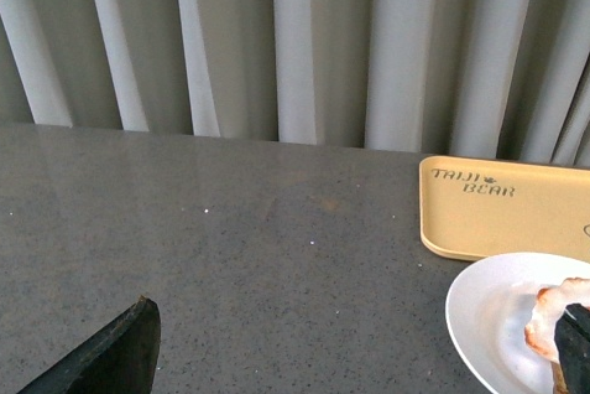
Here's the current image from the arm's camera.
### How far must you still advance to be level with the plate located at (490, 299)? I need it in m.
about 0.261 m

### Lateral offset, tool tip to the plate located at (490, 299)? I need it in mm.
right: 151 mm

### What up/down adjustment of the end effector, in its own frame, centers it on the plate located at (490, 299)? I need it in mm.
down: 214 mm

